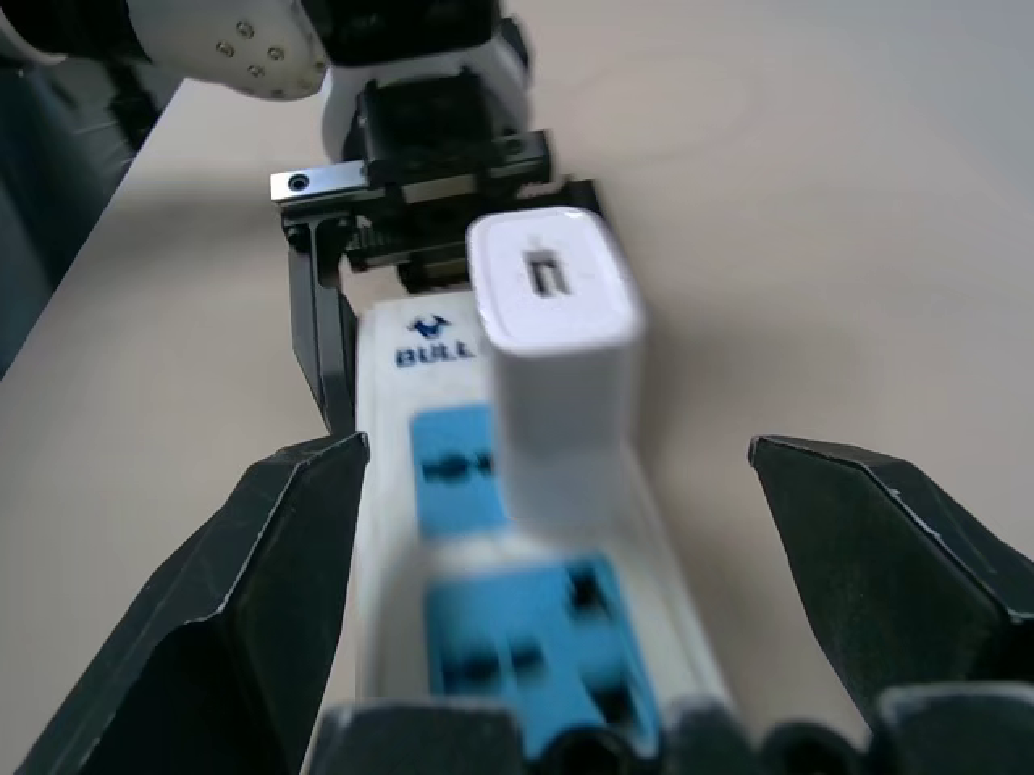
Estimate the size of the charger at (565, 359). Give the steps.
True span ≈ 5.7 cm
Endpoints: (544, 209), (589, 519)
Span in the image = √((589 - 544)² + (519 - 209)²) = 313 px
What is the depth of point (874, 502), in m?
0.074
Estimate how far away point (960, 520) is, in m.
0.068
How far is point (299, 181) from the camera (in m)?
0.176
